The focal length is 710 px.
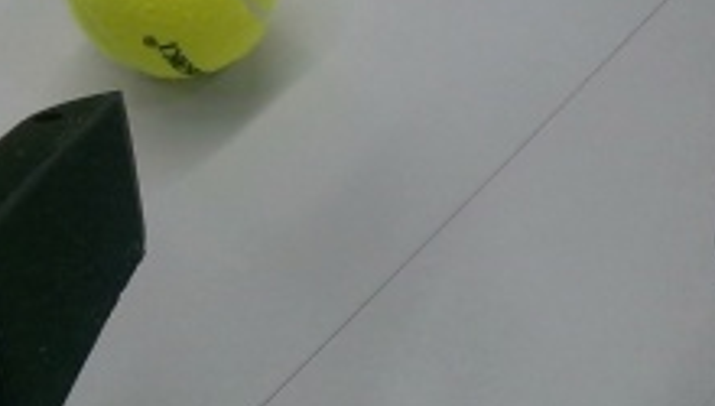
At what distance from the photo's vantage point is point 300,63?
250 millimetres

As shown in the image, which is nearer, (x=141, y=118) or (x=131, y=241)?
(x=131, y=241)

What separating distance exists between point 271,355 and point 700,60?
0.191 m

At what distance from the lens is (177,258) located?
0.214 meters

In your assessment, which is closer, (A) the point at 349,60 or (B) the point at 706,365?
(B) the point at 706,365

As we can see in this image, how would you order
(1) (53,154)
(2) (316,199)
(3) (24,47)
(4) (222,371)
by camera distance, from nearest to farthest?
(1) (53,154)
(4) (222,371)
(2) (316,199)
(3) (24,47)

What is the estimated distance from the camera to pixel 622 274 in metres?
0.217

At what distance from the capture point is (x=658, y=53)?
0.260 metres

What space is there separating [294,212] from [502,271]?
67 millimetres

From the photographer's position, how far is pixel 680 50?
0.261 metres

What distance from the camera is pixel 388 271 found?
0.704 feet

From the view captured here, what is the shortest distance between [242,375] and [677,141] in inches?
6.52

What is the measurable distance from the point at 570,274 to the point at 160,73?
142 millimetres

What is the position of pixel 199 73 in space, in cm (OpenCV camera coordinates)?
(-5.0, -4.2, 22.7)

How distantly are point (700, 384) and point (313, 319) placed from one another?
11.4 centimetres

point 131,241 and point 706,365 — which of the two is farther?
point 706,365

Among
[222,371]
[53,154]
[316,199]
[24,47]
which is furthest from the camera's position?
[24,47]

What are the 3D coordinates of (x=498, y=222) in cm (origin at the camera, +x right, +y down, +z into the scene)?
(4.5, 0.6, 22.4)

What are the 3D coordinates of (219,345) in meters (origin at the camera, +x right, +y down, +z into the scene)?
(-0.039, 0.040, 0.201)

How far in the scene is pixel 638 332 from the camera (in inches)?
8.20

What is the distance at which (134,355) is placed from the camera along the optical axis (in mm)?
199

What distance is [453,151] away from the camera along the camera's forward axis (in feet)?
0.772

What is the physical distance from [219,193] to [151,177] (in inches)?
0.89
